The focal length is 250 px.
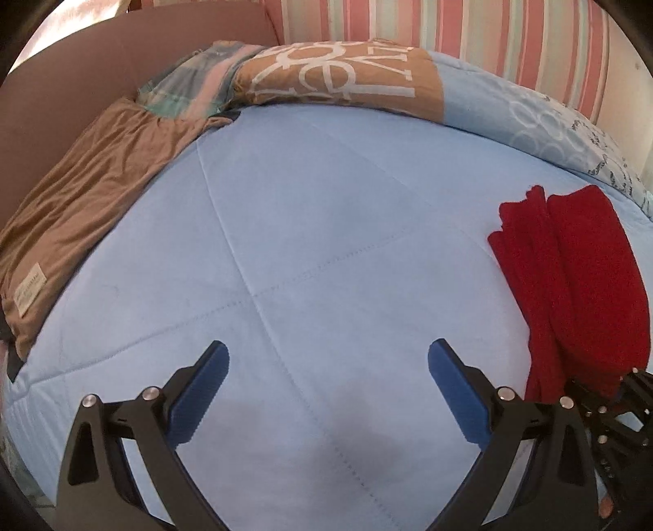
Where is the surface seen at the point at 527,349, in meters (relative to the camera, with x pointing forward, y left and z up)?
(0.172, -0.188, -0.076)

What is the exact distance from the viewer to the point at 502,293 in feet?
0.699

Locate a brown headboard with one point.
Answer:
(102, 53)

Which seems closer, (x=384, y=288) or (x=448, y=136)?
(x=384, y=288)

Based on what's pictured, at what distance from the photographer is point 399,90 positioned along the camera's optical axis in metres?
0.475

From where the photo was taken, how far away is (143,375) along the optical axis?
0.539 ft

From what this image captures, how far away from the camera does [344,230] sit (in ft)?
0.890

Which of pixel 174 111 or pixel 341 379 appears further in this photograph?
pixel 174 111

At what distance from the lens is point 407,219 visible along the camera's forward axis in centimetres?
28.3

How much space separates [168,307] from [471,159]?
21.13 inches

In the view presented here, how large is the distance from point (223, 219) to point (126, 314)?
0.544 feet

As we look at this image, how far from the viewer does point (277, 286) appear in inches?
8.91

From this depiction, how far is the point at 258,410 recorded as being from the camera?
0.513 feet

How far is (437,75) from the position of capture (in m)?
0.442

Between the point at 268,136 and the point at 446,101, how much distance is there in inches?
16.77

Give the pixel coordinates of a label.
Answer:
(29, 290)

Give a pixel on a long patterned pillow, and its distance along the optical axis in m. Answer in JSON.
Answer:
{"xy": [347, 77], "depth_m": 0.491}

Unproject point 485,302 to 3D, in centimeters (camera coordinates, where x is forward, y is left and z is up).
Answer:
(20.9, -15.4, -3.3)

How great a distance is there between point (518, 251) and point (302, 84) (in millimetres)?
635

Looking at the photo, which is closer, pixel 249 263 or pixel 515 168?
pixel 249 263

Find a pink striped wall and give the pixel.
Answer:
[469,36]
